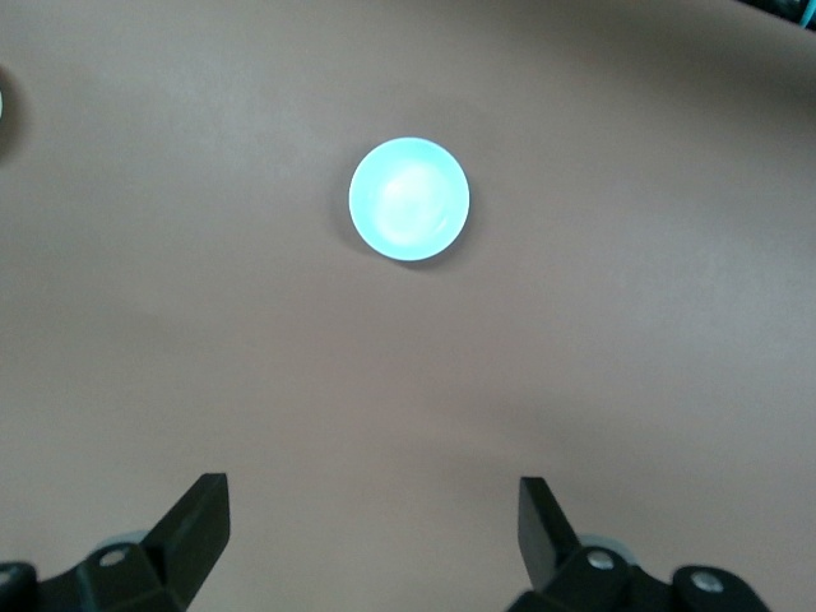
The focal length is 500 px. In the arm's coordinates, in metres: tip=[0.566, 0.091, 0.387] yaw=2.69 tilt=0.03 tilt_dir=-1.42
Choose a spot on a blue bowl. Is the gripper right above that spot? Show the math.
Blue bowl: pixel (408, 199)
Spot straight below the gripper: (403, 328)
Gap right in the image ≈ 0.007 m
Gap up in the image ≈ 0.141 m
Image right, in the arm's axes = (cos(yaw), sin(yaw)) = (cos(2.69), sin(2.69)) = (-0.900, 0.436)
Image up, in the arm's axes = (-sin(yaw), cos(yaw)) = (-0.436, -0.900)
Move = gap right × image right + gap up × image up = 0.007 × (-0.900, 0.436) + 0.141 × (-0.436, -0.900) = (-0.068, -0.124) m
Target = tip + move = (0.566, 0.091) + (-0.068, -0.124) = (0.498, -0.033) m
Distance to move = √((-0.068)² + (-0.124)²) = 0.141 m
Lined up (within 0.02 m)? 0.141 ≥ 0.02, so no
